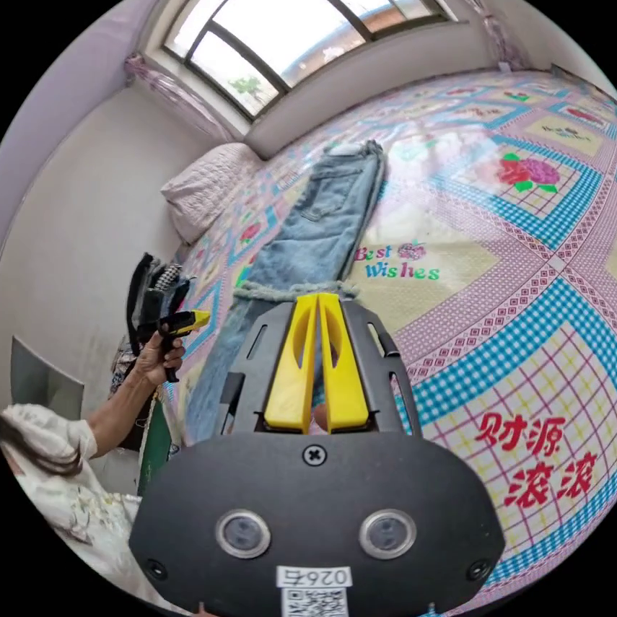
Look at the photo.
1. Depth reading at the spot at (489,265)? Reply in plain English.
From the viewpoint of this photo, the spot at (489,265) is 16.2 centimetres away.
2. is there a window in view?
Yes, there's a window at the top of the view.
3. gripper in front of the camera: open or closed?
It's closed, or very nearly, with the yellow jaws together.
4. Estimate how far the spot at (410,244) lies from the pillow @ (208,188) in the physical scene. Reply in plain English.
The distance from the pillow @ (208,188) to the spot at (410,244) is 173.6 centimetres.
5. If I'm looking through this camera, how far away is the spot at (246,154)? Reply in plain English.
The spot at (246,154) is at a depth of 146.1 centimetres.
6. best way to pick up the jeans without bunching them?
Pinch an edge and lift slowly
